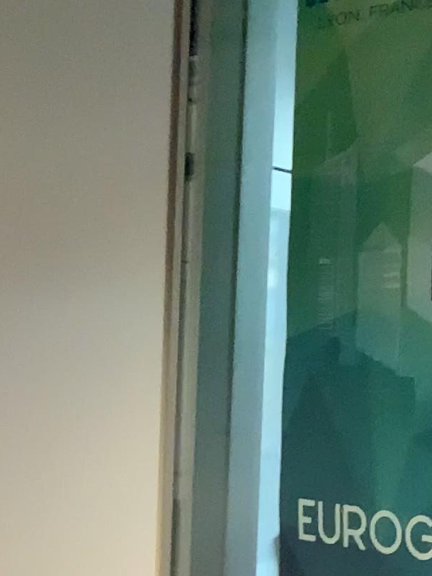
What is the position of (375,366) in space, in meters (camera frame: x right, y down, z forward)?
(0.12, 0.06, 0.86)

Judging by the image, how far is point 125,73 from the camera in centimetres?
91

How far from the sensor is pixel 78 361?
92 centimetres

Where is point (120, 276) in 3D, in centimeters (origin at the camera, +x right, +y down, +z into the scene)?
(-8, -1, 90)

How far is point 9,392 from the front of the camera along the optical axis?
973 millimetres

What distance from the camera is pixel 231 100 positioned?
895 mm

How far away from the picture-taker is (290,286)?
934 millimetres

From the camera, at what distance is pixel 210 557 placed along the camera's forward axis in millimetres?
862

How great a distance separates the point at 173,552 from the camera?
0.85m

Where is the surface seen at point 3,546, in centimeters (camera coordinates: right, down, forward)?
(-19, 23, 97)

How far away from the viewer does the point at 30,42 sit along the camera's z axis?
979 mm

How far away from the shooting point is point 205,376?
868 millimetres
